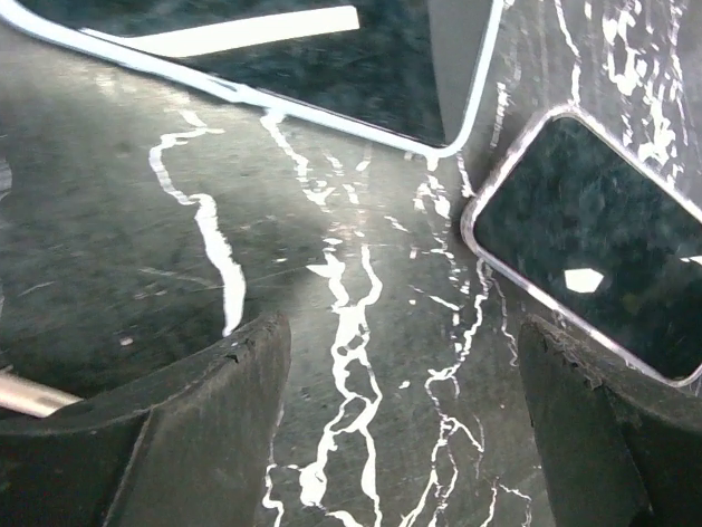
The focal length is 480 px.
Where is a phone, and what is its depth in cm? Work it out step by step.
Position in the image: (577, 224)
Opposite edges: (563, 316), (667, 184)
Span in pixels = √((667 - 563)² + (316 - 184)²) = 168 px
Actual span ≈ 7.5 cm
Depth = focal length · actual span / span in pixels = 480 · 7.5 / 168 = 21.4 cm
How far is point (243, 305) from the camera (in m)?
0.17
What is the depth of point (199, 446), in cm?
8.6
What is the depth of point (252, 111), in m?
0.16
